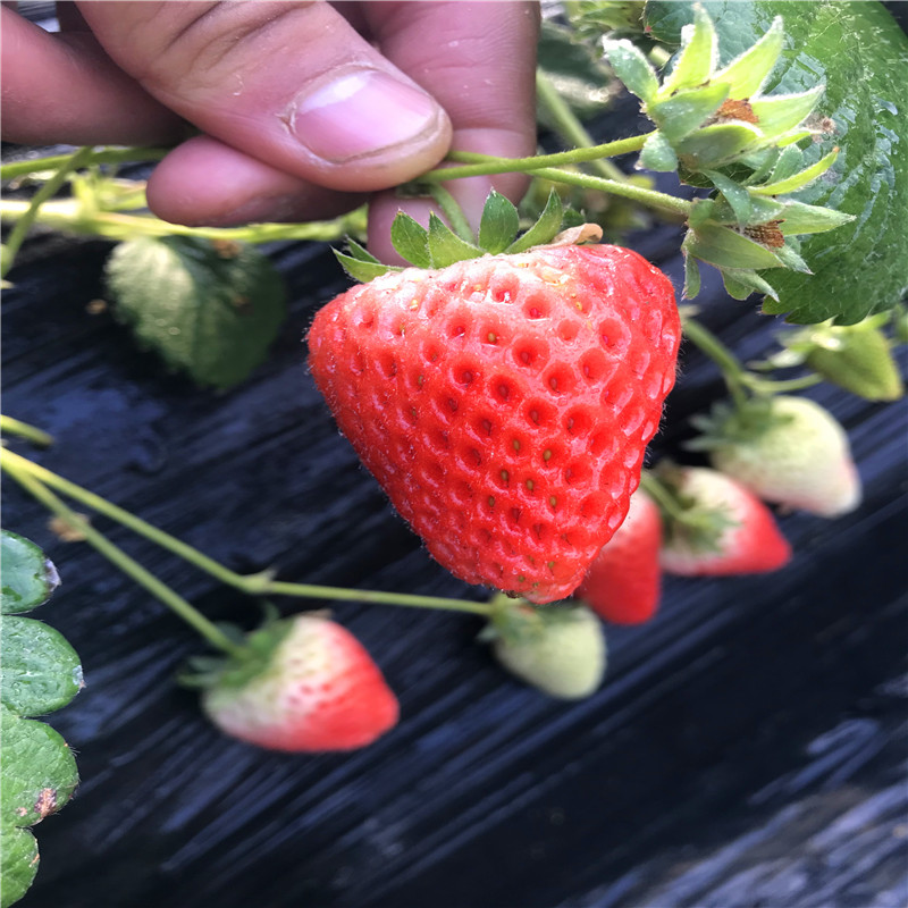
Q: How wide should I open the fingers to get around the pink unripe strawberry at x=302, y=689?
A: Close to 23 mm.
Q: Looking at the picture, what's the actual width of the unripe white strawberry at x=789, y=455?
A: Somewhere near 21 mm.
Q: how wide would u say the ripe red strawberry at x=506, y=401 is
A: Around 39 mm across.
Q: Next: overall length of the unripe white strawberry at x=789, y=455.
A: I'd guess 31 mm.
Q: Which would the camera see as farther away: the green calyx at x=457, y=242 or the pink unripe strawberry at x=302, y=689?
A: The pink unripe strawberry is the farther one.
